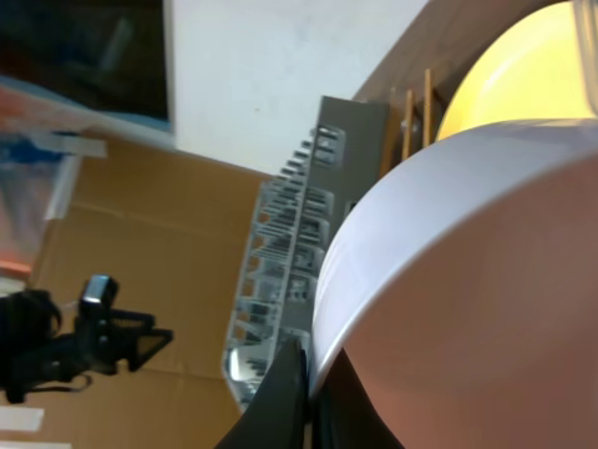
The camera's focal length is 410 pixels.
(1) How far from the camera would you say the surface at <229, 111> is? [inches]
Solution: approximately 37 in
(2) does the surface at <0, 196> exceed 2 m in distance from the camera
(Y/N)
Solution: N
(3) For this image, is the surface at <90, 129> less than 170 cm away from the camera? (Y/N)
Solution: Y
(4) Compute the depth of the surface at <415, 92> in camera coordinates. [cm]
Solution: approximately 51 cm
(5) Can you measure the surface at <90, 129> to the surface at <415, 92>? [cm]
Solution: approximately 96 cm
